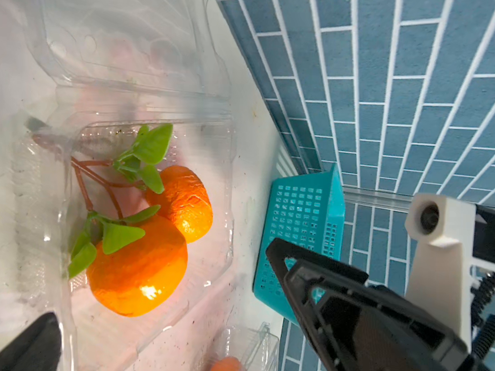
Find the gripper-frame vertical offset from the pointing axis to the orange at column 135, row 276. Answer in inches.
1.9 down
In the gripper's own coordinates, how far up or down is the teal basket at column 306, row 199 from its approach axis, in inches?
8.6 down
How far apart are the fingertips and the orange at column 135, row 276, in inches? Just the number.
3.3
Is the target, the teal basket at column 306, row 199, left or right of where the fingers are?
right
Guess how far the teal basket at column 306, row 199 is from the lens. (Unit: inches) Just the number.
19.8
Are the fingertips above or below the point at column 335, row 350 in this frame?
above
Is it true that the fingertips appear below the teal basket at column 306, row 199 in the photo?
yes
